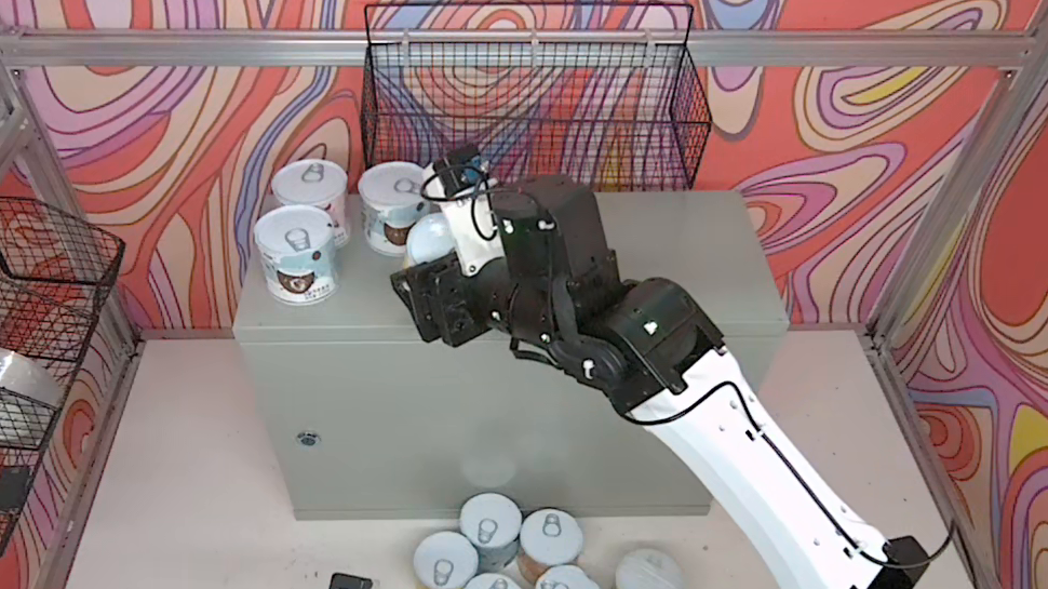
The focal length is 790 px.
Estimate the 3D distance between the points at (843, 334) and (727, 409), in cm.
87.9
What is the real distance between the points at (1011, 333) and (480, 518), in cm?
69.9
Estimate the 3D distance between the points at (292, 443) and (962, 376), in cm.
91.3
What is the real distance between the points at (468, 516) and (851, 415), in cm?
59.1
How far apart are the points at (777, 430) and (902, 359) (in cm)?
88.1
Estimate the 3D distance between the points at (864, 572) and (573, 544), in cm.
45.1
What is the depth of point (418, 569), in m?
0.92
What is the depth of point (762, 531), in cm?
52.5
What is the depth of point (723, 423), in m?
0.51
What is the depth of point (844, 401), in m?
1.18
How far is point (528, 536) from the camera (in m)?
0.94
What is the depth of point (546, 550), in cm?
93.5
